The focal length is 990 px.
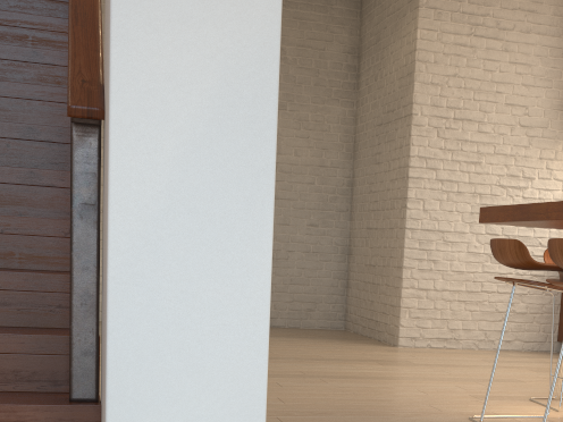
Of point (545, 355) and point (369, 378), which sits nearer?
point (369, 378)

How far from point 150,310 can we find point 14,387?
773 millimetres

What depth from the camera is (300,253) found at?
8850mm

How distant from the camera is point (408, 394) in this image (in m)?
4.81

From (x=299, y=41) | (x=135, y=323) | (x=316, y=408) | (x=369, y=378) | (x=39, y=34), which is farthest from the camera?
(x=299, y=41)

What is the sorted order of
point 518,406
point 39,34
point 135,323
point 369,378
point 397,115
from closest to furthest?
point 135,323 < point 518,406 < point 39,34 < point 369,378 < point 397,115

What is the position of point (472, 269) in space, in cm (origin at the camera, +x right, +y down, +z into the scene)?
(145, 43, 753)

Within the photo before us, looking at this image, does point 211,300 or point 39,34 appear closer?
point 211,300

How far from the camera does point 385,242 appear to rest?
7893 mm

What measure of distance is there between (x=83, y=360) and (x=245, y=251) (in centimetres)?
69

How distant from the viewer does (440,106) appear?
7.51 meters

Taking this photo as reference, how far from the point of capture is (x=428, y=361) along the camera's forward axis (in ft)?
21.2

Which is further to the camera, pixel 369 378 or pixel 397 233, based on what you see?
pixel 397 233

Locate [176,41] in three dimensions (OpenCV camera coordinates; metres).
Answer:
(-0.27, -0.43, 2.82)

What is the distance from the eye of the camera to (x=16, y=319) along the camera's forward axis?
3.54 meters

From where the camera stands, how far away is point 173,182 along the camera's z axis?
2.81 m

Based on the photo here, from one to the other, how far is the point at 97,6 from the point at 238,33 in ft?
3.01

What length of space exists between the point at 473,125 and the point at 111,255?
17.1 feet

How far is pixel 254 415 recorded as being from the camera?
2.83 m

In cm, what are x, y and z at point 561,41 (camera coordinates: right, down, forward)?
(211, -127, 771)

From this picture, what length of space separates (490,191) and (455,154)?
387 mm

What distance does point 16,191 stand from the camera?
4.04 metres

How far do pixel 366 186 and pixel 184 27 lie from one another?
19.0 feet
